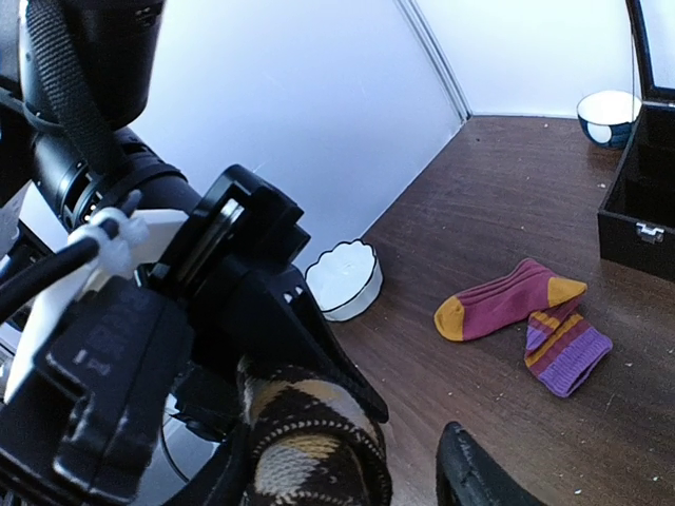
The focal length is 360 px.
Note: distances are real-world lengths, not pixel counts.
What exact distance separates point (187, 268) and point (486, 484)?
0.346 ft

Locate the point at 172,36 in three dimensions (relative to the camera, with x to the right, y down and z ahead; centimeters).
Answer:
(-26.5, -33.4, 44.5)

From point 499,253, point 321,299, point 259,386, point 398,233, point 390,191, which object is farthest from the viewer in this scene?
point 390,191

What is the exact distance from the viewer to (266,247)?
0.137 meters

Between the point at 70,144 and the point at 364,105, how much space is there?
2.013 feet

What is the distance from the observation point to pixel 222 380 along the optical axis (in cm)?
11.3

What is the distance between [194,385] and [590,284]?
0.408m

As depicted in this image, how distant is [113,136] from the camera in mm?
116

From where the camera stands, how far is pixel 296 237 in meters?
0.152

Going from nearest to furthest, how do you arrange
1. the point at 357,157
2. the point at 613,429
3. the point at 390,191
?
the point at 613,429
the point at 357,157
the point at 390,191

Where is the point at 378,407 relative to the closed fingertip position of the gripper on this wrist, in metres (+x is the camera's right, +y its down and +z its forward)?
(0.013, 0.009, 0.043)

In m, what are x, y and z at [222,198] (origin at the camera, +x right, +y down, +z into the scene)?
(-0.038, -0.016, 0.107)

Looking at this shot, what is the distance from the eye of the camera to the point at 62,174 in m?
0.118

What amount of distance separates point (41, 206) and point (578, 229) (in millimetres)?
760

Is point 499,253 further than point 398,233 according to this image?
No

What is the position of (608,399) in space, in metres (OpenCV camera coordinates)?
(0.251, 0.140, 0.253)

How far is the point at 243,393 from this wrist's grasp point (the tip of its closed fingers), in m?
0.037

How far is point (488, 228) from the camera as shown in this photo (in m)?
0.495

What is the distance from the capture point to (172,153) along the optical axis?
1.648 ft

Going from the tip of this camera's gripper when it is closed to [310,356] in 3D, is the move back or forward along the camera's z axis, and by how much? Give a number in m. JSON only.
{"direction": "forward", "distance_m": 0.021}

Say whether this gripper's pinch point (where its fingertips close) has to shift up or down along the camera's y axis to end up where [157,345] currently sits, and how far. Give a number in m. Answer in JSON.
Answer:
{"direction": "up", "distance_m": 0.037}

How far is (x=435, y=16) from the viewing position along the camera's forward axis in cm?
62.1

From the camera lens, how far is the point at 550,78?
1.783 ft

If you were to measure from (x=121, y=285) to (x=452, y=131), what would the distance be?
84.0cm

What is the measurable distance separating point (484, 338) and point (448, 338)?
0.144 ft

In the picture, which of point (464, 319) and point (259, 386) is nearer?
point (259, 386)

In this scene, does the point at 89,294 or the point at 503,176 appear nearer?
the point at 89,294
